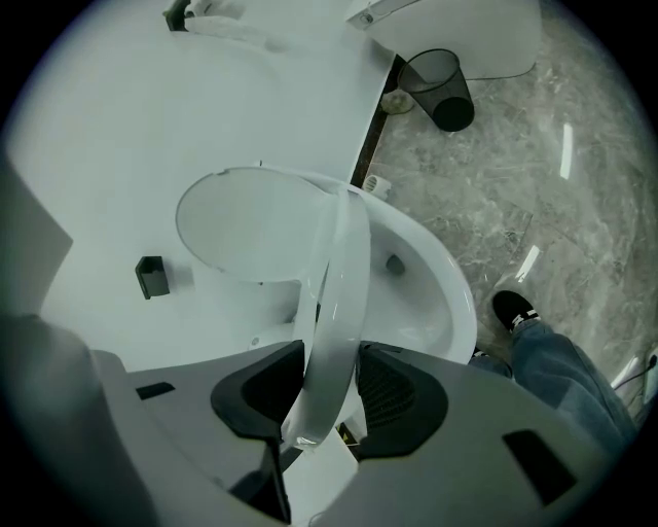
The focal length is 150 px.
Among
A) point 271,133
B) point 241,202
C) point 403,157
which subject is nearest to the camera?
point 241,202

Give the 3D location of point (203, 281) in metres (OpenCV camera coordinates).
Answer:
(-0.679, 0.081, 0.682)

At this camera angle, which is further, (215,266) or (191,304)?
(191,304)

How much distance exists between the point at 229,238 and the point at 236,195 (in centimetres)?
13.1

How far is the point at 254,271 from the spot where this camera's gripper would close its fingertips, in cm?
45.4

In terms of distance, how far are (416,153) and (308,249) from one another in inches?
26.22

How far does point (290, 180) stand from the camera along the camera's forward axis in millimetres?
372

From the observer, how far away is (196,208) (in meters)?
0.33

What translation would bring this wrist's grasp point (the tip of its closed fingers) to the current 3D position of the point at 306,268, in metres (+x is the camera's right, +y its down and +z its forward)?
(-0.079, -0.046, 0.431)

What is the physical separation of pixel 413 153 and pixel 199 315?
4.810 feet

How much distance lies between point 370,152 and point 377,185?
292 millimetres

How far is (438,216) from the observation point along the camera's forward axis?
532 millimetres

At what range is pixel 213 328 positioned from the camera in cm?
86.2

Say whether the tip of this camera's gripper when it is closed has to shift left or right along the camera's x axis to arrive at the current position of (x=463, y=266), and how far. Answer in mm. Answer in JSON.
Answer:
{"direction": "right", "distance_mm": 486}

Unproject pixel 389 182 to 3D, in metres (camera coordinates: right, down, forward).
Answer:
(0.291, -0.420, 0.696)

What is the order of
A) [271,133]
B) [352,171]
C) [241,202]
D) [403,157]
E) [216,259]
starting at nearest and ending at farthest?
[241,202] → [216,259] → [271,133] → [403,157] → [352,171]

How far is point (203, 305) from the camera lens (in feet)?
2.44

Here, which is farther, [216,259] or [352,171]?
[352,171]

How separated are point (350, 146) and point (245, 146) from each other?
0.52m

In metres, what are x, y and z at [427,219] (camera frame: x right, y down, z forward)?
(0.400, -0.194, 0.572)

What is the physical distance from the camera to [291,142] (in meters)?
0.57

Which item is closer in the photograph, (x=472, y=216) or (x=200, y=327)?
(x=472, y=216)

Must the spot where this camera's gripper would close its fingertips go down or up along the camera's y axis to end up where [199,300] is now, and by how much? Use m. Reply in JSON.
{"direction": "down", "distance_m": 0.140}

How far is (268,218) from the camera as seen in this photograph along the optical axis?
41.6 centimetres

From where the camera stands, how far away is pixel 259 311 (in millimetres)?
1002

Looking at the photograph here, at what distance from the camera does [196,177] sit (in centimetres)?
44.7

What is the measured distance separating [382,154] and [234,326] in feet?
4.73
